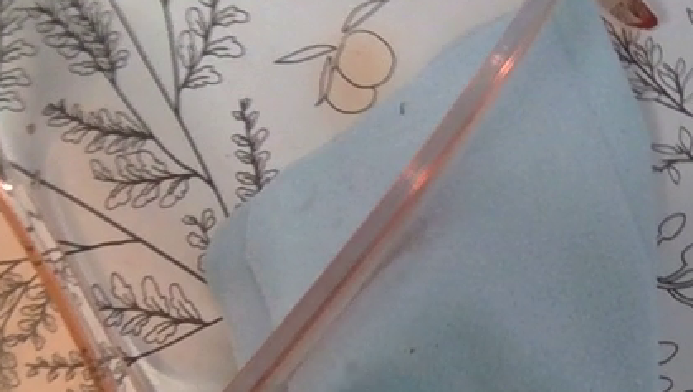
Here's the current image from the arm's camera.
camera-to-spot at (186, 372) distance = 0.114 m
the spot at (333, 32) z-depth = 0.117 m
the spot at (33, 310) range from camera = 0.119 m
